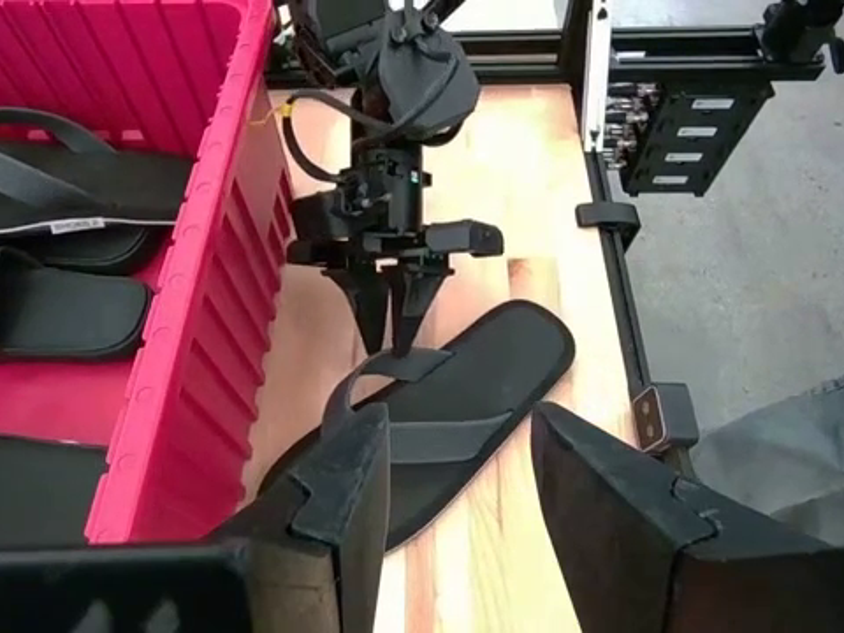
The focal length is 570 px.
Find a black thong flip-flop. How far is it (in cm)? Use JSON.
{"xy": [465, 392], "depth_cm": 45.4}
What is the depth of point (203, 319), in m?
0.343
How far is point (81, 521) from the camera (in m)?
0.398
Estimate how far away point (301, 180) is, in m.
0.600
